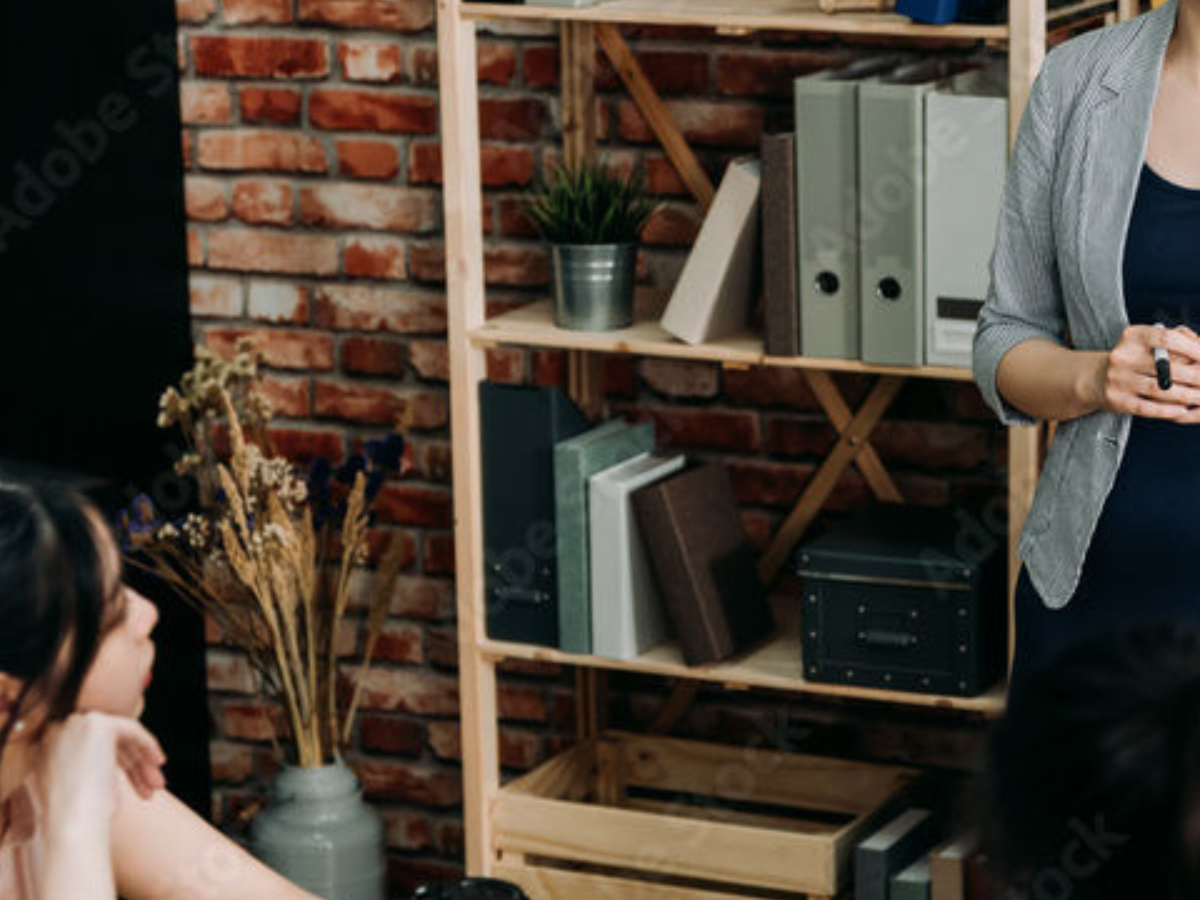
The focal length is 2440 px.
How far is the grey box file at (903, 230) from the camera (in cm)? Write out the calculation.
Opposite edges: (905, 64), (882, 364)
Actual size ≈ 36.1 cm
Size in pixels = sqrt((905 - 882)^2 + (364 - 64)^2) = 301 px
Depth = focal length * actual size / size in pixels = 2440 * 36.1 / 301 = 292.6 cm
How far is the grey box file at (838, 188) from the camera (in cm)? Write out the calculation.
Opposite edges: (844, 65), (812, 357)
Actual size ≈ 35.7 cm
Size in pixels = sqrt((844 - 812)^2 + (357 - 65)^2) = 294 px
Depth = focal length * actual size / size in pixels = 2440 * 35.7 / 294 = 296.3 cm
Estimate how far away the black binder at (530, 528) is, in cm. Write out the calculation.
Opposite edges: (534, 387), (534, 643)
Actual size ≈ 34.0 cm
Size in pixels = 643 - 387 = 256 px
Depth = focal length * actual size / size in pixels = 2440 * 34.0 / 256 = 324.1 cm
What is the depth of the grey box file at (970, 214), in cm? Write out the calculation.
Opposite edges: (964, 73), (964, 365)
Actual size ≈ 34.6 cm
Size in pixels = 365 - 73 = 292 px
Depth = focal length * actual size / size in pixels = 2440 * 34.6 / 292 = 289.1 cm
